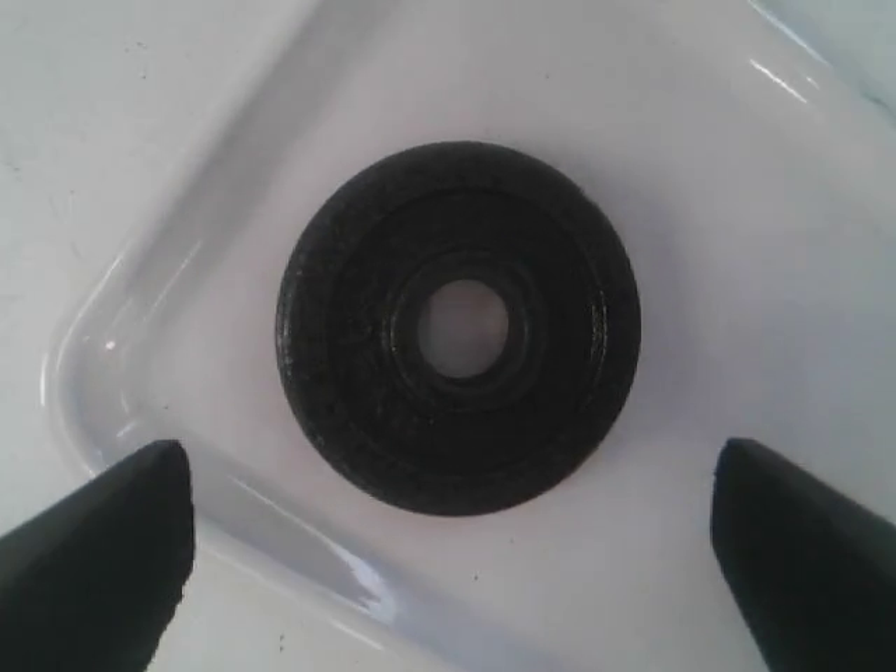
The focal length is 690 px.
<question>Would the white tray at pixel x=112, y=378 remain out of reach after the fingertips travel 4 centimetres straight toward it? True or false?</question>
<answer>True.</answer>
<question>The black plate at pixel x=459, y=325 needs to end up where the white tray at pixel x=112, y=378 is; how far left/right, up/down and forward/back should it go by the camera's axes? I need it in centimetres. Roughly is fine.</question>
<answer>Left: 8 centimetres, down: 1 centimetre, back: 1 centimetre.</answer>
